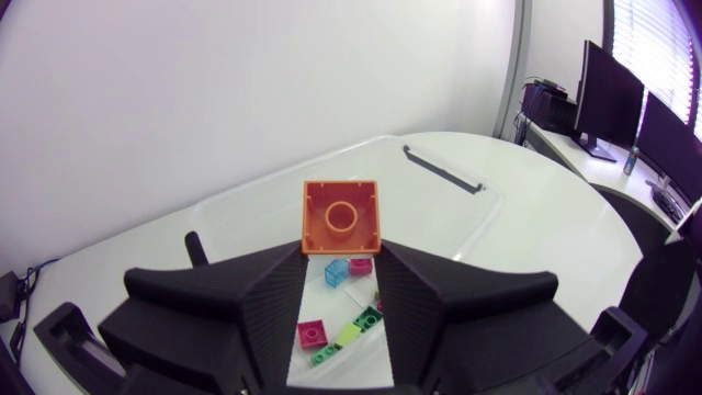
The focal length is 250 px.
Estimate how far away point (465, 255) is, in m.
0.17
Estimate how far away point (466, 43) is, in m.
0.78
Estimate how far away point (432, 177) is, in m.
0.31
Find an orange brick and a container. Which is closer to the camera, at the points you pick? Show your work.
Orange brick: at (341, 217), depth ≈ 11.0 cm
Container: at (252, 200), depth ≈ 24.0 cm
Comparison: 11.0 < 24.0
Answer: orange brick
